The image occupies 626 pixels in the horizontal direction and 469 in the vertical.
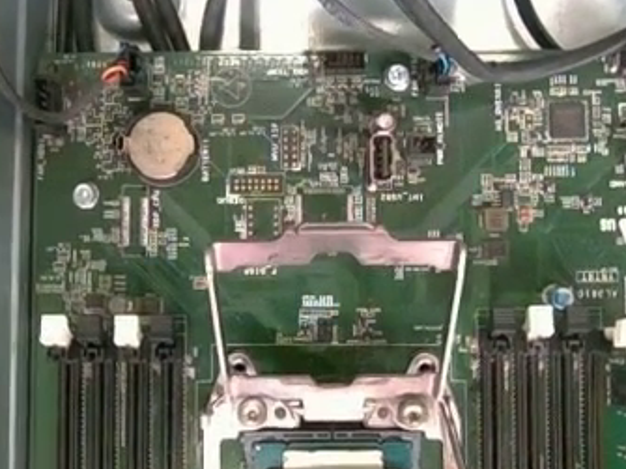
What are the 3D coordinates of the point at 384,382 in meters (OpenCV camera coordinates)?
(0.020, 0.042, 0.212)

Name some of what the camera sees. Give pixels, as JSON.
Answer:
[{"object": "cpu cover", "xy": [337, 245]}]

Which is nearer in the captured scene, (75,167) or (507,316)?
(507,316)

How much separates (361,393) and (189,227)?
0.071 metres

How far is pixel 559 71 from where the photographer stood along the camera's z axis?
0.220m

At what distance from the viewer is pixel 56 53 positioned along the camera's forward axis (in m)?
0.228

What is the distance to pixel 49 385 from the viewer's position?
0.719 feet

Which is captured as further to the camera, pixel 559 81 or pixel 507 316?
pixel 559 81

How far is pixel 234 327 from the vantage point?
221mm

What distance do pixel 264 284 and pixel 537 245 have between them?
82 millimetres

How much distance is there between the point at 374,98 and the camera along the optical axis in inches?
8.91

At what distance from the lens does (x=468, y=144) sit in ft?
0.739

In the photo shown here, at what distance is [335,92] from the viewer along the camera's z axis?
22.7 cm

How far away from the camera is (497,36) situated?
0.790ft

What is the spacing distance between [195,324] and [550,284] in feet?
0.350

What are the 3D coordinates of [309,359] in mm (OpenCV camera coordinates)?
(-1, 37, 220)

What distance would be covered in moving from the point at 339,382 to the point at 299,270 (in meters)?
0.035
